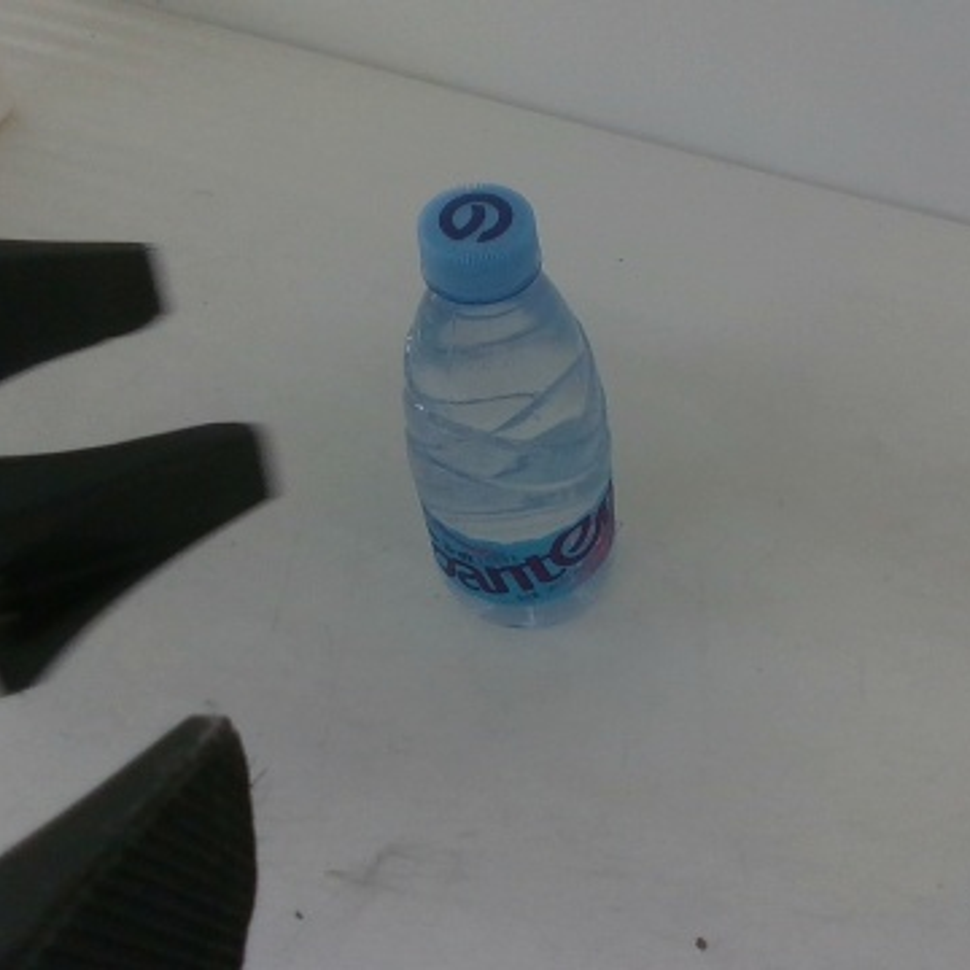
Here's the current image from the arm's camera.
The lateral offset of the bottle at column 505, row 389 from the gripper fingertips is 2.1 cm left.
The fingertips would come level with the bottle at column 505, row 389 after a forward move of 22.2 cm.
